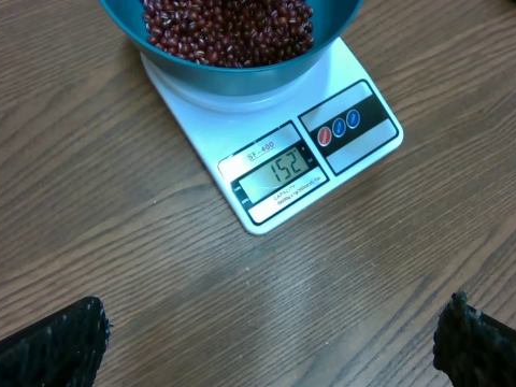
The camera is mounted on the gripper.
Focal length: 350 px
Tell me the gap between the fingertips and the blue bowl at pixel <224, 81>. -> I'd put it at 15.0 centimeters.
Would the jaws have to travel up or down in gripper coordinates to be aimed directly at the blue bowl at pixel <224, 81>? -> Move the gripper up.
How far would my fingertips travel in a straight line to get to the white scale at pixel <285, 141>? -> Roughly 18.8 centimeters.
